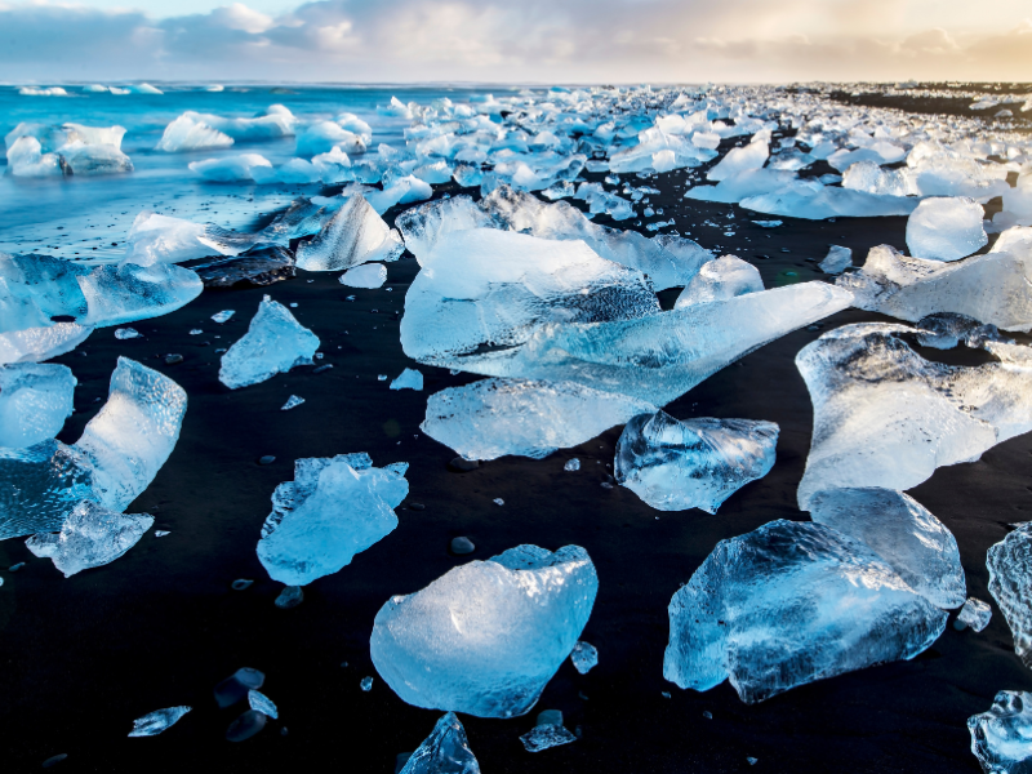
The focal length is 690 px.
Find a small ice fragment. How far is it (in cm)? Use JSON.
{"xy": [158, 721], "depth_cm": 110.0}
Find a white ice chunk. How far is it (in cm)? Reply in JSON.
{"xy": [485, 631], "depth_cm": 114.3}
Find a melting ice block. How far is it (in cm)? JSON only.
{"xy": [792, 613], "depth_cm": 119.0}
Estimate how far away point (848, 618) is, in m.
1.174
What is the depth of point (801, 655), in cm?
116.3
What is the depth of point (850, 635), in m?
1.172
